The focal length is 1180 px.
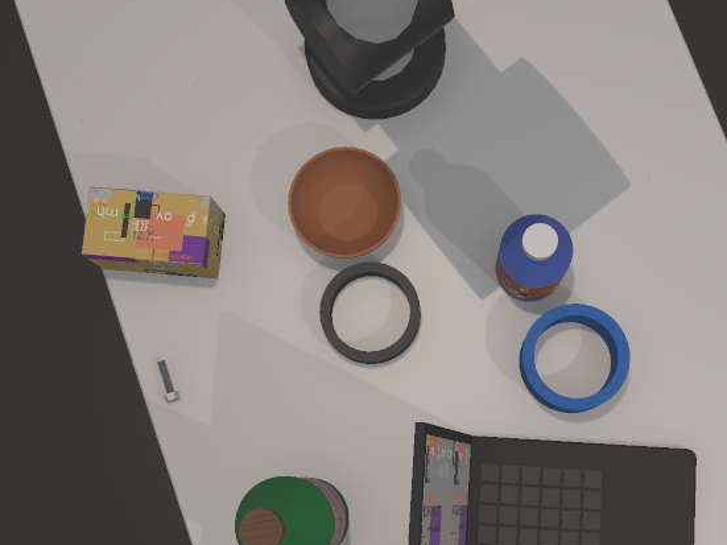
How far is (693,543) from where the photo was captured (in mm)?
1065

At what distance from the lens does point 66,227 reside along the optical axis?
184.0 centimetres

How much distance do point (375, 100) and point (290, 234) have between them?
0.152 meters

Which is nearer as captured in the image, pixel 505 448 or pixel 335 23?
pixel 335 23

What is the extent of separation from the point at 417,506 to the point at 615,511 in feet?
0.846

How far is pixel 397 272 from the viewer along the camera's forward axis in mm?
1115

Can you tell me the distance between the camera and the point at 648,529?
42.10 inches

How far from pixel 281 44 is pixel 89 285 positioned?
76.0cm

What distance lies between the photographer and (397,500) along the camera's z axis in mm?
1101

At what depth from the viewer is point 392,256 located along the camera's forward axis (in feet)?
3.749

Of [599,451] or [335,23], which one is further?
[599,451]

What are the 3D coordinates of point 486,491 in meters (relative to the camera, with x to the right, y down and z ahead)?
(0.114, 0.203, 1.084)

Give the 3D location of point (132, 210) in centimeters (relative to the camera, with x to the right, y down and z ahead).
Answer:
(-21.2, -5.7, 108.9)

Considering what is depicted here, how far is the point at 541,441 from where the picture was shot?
1090mm

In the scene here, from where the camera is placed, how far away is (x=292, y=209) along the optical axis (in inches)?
43.80

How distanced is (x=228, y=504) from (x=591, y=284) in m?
0.404
